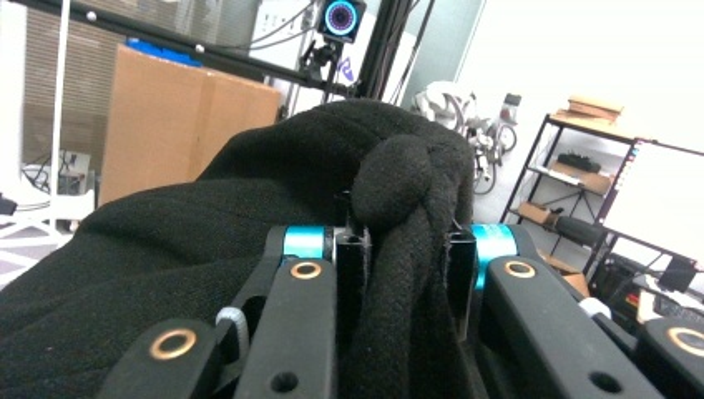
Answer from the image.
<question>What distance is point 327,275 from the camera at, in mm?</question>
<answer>72</answer>
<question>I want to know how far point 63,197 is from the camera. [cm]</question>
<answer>197</answer>
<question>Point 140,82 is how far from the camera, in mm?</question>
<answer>1582</answer>
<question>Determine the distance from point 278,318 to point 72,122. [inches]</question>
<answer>102</answer>
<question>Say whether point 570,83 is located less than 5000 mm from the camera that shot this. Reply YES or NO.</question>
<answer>YES</answer>
